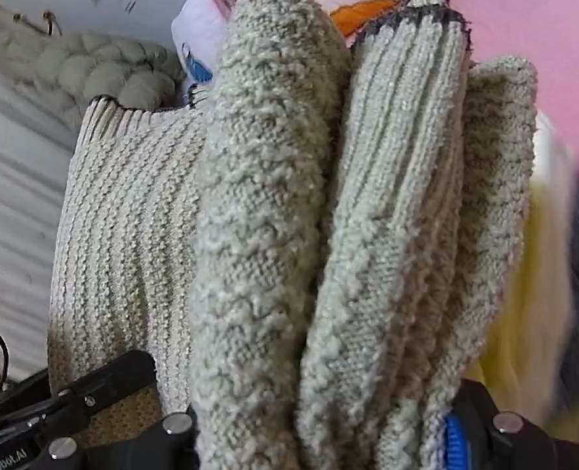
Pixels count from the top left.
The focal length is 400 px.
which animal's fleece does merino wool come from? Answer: Merino sheep
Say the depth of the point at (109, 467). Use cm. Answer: 6.8
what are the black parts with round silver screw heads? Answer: They look like parts of the gripper.
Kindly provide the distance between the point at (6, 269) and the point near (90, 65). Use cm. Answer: 85.8
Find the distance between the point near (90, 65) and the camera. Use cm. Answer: 129.0
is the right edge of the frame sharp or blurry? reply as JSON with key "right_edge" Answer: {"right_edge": "blurry"}
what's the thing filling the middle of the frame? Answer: It's a folded or bunched grey knitted garment, probably a sweater.
